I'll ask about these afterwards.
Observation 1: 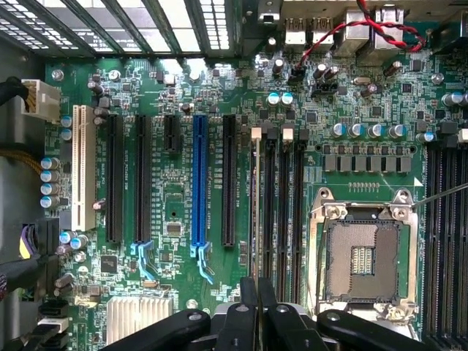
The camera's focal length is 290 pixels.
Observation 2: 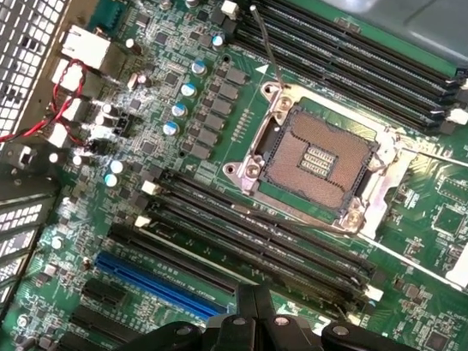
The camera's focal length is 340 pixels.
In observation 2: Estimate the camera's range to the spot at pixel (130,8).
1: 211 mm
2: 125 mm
1
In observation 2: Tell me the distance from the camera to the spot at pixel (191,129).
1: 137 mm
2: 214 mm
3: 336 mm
2
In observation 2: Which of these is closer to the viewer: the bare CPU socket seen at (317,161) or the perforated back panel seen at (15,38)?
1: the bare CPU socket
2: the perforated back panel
2
